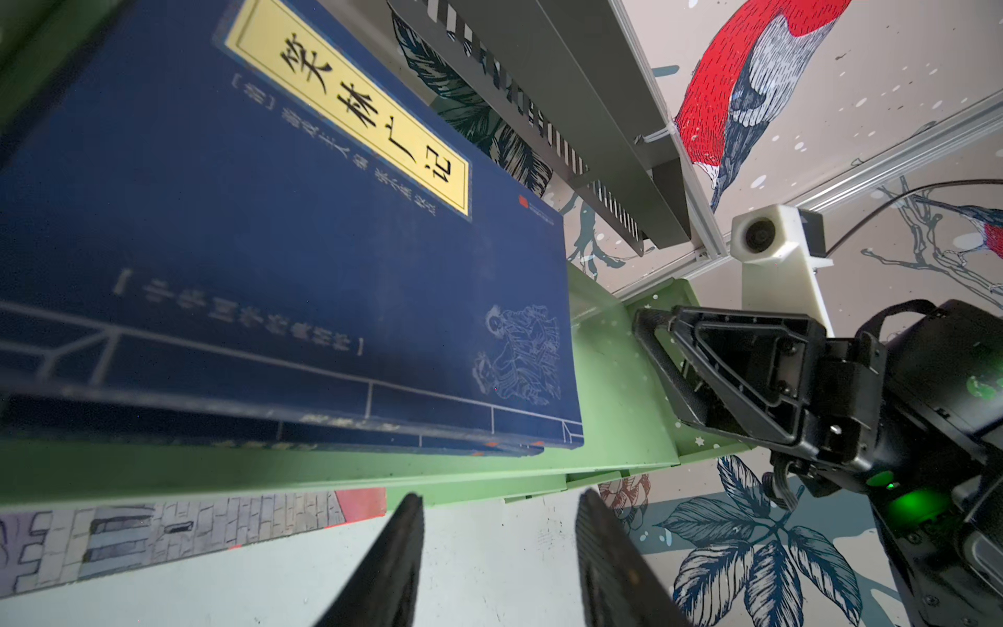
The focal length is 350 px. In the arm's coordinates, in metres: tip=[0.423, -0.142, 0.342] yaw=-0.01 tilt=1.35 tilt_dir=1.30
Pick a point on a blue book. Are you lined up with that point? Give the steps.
Blue book: pixel (269, 251)
Spot straight below the gripper: (160, 605)
Gap right in the image: about -0.075 m, ignoring height (the point only appears right of the landing spot because of the viewpoint)
Gap up in the image: about 0.040 m
Image right, in the arm's axes = (cos(yaw), sin(yaw)) = (cos(-0.01), sin(-0.01)) = (1.000, -0.010)
Image up, in the arm's axes = (-sin(yaw), cos(yaw)) = (0.010, 1.000)
Move = gap right * image right + gap up * image up = -0.075 * (1.000, -0.010) + 0.040 * (0.010, 1.000) = (-0.075, 0.041) m
Target = tip + move = (0.423, -0.142) + (-0.075, 0.041) = (0.348, -0.101) m
Length of the move = sqrt((-0.075)^2 + 0.041^2) = 0.085 m
Lined up (within 0.02 m)? 0.085 >= 0.02, so no
